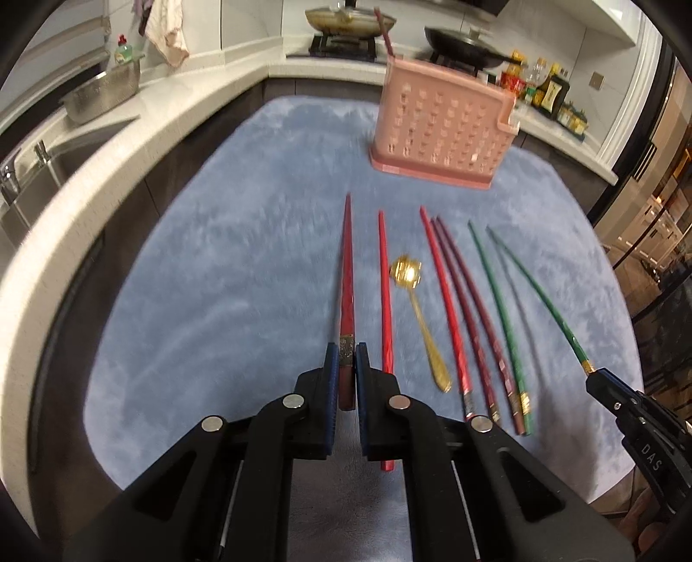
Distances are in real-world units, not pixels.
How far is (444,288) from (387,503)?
183 millimetres

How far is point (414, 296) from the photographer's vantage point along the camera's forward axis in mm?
224

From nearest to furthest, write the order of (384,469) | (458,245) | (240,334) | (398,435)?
(398,435) < (384,469) < (240,334) < (458,245)

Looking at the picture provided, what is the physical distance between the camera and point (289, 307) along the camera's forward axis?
0.206m

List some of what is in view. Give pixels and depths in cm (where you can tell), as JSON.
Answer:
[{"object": "gold spoon", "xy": [417, 311], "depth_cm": 21.6}, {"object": "pink perforated utensil holder", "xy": [441, 138], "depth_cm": 27.8}, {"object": "dark red chopstick", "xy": [346, 276]}, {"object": "white counter", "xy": [129, 142]}, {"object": "blue mat", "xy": [242, 260], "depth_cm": 22.6}]

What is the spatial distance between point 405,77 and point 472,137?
0.115 metres

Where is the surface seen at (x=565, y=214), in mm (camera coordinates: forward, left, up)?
(355, -404, 122)

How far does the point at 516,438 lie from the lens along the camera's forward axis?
158 millimetres

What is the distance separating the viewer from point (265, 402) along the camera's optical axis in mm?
165

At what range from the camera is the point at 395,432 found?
6.6 cm

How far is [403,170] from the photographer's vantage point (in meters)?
0.321

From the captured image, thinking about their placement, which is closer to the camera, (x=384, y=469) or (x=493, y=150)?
(x=384, y=469)

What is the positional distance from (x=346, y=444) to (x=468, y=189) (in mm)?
339

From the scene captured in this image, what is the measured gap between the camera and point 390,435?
0.213ft

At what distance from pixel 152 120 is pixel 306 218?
0.316 m

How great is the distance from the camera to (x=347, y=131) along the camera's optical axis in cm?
37.9

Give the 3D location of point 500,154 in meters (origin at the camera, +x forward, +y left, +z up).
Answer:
(0.290, -0.210, 0.173)

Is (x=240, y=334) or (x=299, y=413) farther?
(x=240, y=334)
